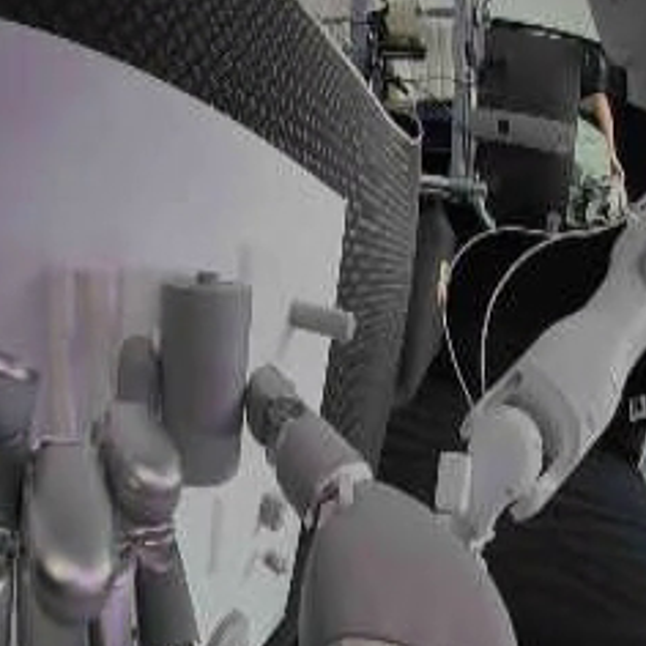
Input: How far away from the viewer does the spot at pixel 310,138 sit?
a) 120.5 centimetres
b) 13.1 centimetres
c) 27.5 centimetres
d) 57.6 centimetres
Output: c)
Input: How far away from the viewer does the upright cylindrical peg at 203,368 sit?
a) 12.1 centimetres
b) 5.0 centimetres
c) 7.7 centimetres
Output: a)
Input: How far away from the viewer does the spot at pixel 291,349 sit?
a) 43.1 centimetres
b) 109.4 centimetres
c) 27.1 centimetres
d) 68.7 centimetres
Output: c)
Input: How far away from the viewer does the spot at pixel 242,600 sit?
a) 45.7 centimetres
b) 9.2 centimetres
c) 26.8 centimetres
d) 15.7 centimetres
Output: c)
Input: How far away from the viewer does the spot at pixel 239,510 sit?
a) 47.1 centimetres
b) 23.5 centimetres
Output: b)
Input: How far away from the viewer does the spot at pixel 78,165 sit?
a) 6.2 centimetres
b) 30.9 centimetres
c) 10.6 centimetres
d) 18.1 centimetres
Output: c)
